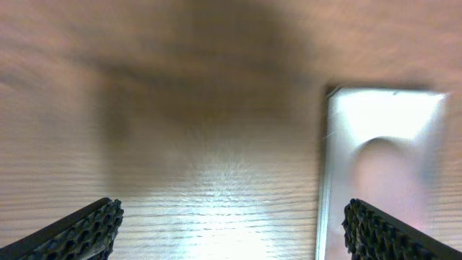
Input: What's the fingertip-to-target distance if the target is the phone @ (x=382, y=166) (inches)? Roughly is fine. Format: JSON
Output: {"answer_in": 5}
